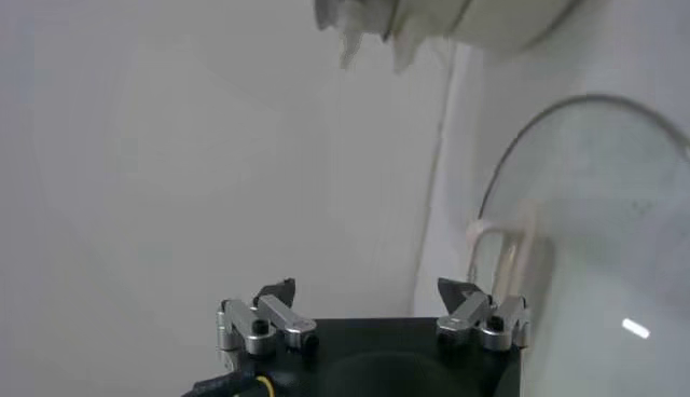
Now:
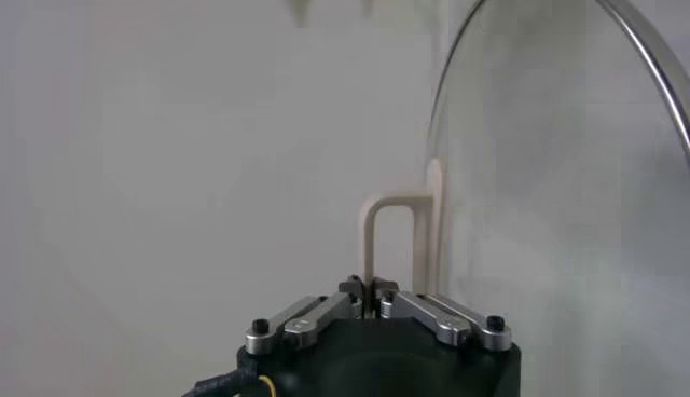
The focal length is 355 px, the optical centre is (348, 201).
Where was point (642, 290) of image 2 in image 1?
[547, 321]
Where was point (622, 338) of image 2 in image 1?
[530, 351]
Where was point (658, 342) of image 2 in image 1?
[548, 356]
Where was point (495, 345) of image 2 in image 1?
on the gripper
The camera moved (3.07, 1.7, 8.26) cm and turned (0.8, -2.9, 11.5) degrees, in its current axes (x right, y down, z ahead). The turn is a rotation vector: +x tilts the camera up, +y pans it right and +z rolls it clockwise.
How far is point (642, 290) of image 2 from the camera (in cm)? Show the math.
Same point in image 1: (547, 321)
Lens distortion: small
Corrected for the turn = (547, 321) rotated by (-0.8, 2.9, -11.5) degrees = (594, 285)
Shift in x = 594 - 642 = -48 px
Pixels from centre = 594 - 348 = 246 px
Depth = (focal length × move right - pixels from centre × move ahead) / shift = (355 × 3.07 - 246 × 8.26) / (-48) = (1089.85 - 2031.96) / (-48) = -942.11 / (-48) = 19.6 cm
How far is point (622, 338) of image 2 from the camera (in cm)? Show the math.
Same point in image 1: (530, 351)
Lens distortion: small
Corrected for the turn = (530, 351) rotated by (-0.8, 2.9, -11.5) degrees = (582, 319)
Shift in x = 582 - 622 = -40 px
Pixels from centre = 582 - 348 = 234 px
Depth = (focal length × move right - pixels from centre × move ahead) / shift = (355 × 3.07 - 234 × 8.26) / (-40) = (1089.85 - 1932.84) / (-40) = -842.99 / (-40) = 21.1 cm
